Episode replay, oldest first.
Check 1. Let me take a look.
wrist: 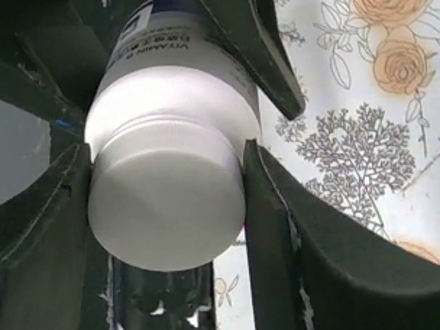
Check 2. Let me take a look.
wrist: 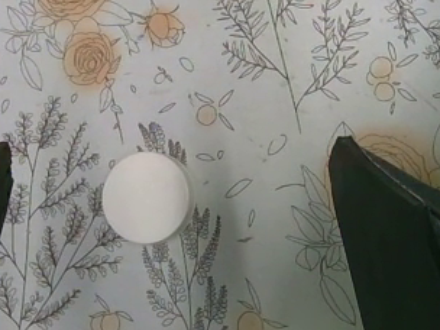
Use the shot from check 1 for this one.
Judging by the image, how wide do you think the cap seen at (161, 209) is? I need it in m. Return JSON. {"answer_m": 0.028}
